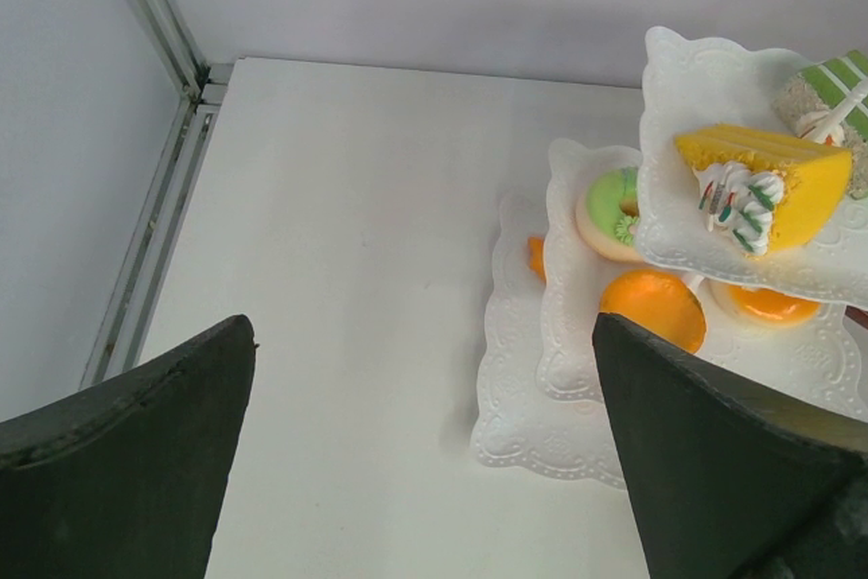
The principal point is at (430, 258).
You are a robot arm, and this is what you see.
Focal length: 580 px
Vector, fingertips to the yellow slice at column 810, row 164, camera axes x forward, y left, z up, m.

[0.074, -0.149, 0.054]

Using the camera's axis convention (x forward, y left, z up), give the vector in m that goes from the gripper's fingertips to the orange round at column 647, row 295.

[0.201, -0.133, -0.005]

